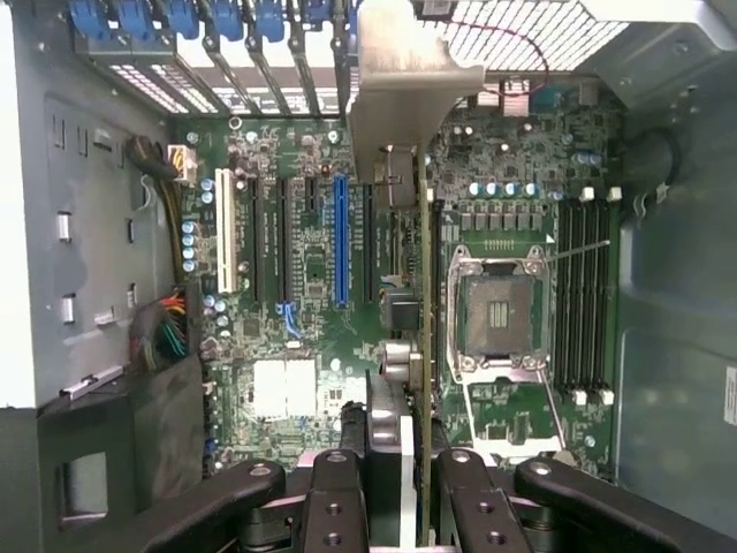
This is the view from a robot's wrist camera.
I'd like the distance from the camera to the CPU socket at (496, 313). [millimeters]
The CPU socket at (496, 313) is at a depth of 335 mm.
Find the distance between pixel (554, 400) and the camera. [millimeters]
In camera coordinates, pixel (554, 400) has a depth of 341 mm.
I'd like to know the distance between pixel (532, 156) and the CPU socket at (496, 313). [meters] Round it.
Measured point to point, pixel (532, 156) and the CPU socket at (496, 313) are 0.12 m apart.
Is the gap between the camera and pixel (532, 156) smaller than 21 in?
Yes
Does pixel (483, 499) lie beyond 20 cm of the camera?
No
